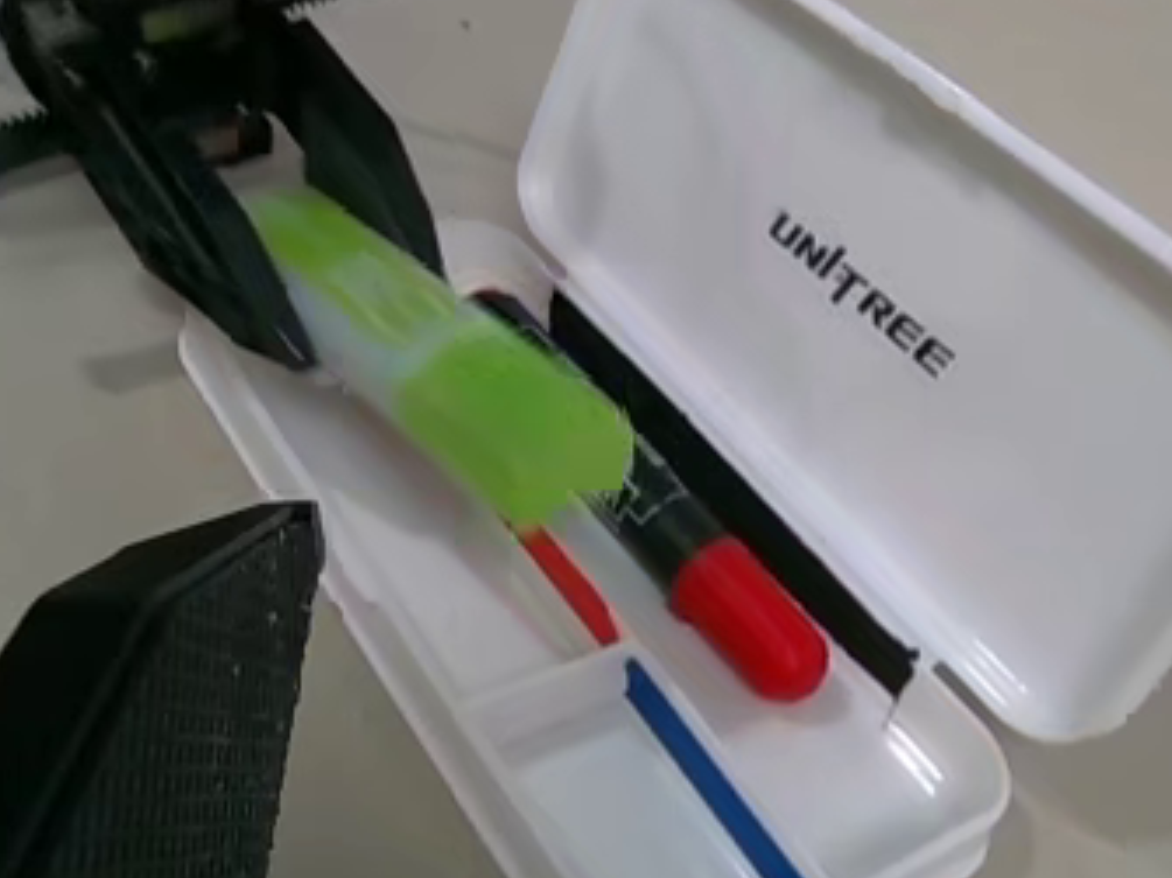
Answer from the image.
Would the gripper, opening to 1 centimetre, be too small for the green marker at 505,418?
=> yes
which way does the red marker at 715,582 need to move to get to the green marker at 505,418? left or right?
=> left
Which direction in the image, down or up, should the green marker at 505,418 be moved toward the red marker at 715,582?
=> down
